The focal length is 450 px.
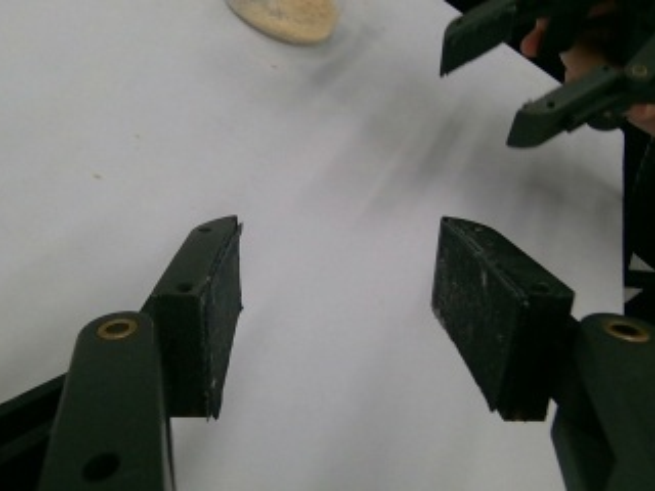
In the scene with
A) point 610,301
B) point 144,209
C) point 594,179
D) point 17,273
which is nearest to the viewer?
point 17,273

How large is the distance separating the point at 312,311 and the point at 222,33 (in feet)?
0.583

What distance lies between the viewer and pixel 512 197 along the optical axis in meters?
0.301

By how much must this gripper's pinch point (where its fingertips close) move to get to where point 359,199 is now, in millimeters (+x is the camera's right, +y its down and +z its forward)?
(15, -26, 124)

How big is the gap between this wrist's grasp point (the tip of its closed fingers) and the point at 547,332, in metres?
0.051

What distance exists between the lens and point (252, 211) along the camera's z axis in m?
0.202

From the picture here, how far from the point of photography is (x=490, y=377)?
0.086 m

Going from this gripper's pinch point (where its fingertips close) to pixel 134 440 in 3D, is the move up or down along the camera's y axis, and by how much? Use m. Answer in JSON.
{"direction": "down", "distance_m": 0.020}

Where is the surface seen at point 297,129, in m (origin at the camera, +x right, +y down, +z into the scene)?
(-0.017, -0.063, 0.243)

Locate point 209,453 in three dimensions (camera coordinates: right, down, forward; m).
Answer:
(-0.039, 0.068, 0.143)

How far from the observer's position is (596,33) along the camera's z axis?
243 millimetres

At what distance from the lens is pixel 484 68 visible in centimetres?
37.7

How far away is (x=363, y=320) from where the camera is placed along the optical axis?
0.198m

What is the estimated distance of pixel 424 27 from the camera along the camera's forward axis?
1.219ft

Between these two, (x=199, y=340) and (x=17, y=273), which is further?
(x=17, y=273)

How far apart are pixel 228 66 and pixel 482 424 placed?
0.728ft

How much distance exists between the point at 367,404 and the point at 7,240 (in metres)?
0.147

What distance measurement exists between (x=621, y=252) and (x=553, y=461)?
0.183 m

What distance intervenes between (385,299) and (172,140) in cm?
12.4

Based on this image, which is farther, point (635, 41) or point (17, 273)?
point (635, 41)

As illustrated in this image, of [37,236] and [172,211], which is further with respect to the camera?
[172,211]

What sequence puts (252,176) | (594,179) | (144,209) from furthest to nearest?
(594,179)
(252,176)
(144,209)

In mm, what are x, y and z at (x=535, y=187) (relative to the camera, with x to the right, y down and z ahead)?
(143, -40, 319)

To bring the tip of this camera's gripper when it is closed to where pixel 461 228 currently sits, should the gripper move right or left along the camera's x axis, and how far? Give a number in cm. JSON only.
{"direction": "right", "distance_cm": 2.8}

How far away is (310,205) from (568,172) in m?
0.234

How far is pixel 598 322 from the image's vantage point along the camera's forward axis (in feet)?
0.247

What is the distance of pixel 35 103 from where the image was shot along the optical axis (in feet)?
0.590
